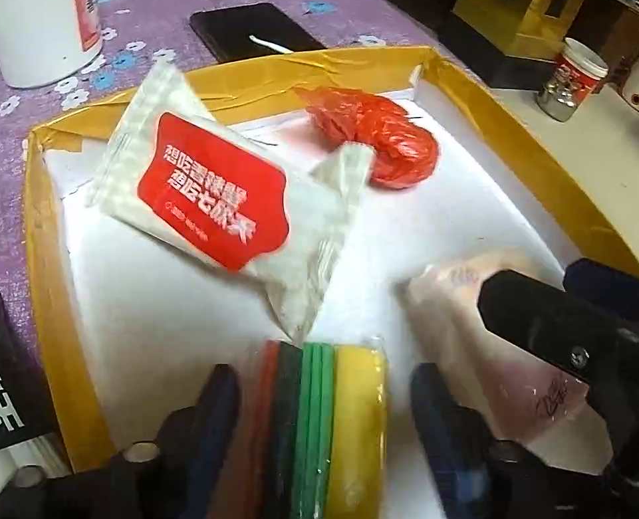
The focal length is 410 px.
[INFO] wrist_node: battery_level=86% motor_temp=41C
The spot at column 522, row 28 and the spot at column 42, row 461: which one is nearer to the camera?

spot at column 42, row 461

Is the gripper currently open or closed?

The gripper is open.

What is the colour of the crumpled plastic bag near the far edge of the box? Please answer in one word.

Red

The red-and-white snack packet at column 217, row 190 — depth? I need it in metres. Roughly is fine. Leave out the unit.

0.14

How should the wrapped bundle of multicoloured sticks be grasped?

Gently, to avoid squashing it

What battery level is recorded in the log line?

The recorded battery level is 86%.

